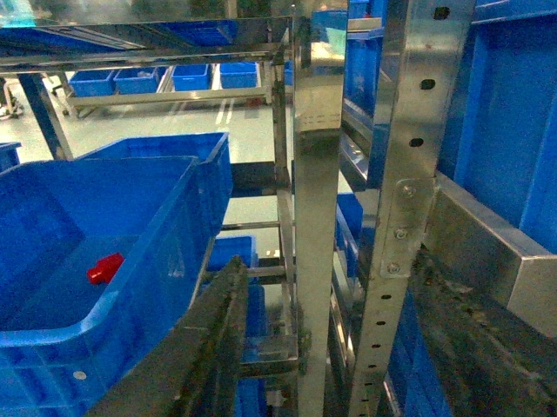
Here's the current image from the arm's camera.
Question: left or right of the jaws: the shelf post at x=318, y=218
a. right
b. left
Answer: a. right

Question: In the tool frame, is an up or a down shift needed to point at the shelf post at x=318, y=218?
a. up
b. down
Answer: b. down

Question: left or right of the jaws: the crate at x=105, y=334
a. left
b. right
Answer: a. left

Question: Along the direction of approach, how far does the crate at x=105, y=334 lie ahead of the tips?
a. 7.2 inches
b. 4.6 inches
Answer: b. 4.6 inches

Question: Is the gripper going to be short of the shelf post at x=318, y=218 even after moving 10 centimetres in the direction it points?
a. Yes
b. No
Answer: a. Yes

